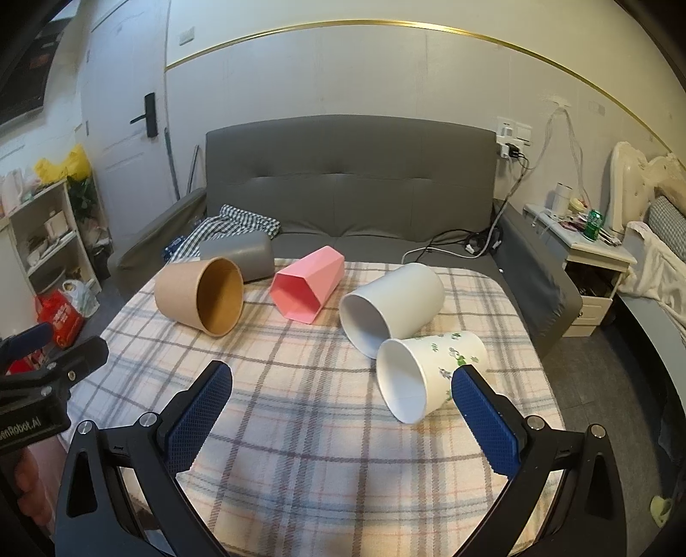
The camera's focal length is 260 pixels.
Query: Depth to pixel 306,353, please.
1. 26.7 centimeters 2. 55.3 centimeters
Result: 1.
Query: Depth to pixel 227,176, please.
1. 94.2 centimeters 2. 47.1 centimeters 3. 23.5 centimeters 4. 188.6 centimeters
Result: 1.
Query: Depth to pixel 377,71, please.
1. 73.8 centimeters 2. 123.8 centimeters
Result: 1.
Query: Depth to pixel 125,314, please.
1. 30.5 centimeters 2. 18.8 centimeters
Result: 1.
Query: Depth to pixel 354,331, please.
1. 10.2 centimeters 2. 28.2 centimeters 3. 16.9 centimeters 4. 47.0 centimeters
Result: 2.
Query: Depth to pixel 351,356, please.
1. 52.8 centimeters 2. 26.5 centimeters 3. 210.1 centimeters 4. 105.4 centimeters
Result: 2.
